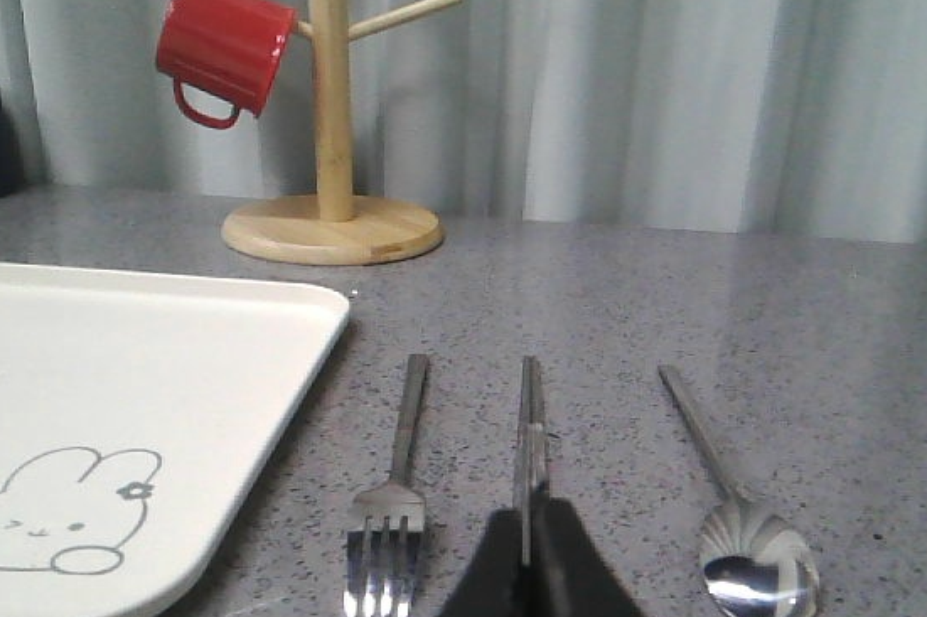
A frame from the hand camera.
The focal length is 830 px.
Question: A card covers exactly one half of the image, right or left. Which half must it be if the part of the tray at (142, 393) is hidden?
Answer: left

Question: If each half of the frame held a separate inventory, which half's inventory, left or right, would be missing the tray at (142, 393)?
Answer: right

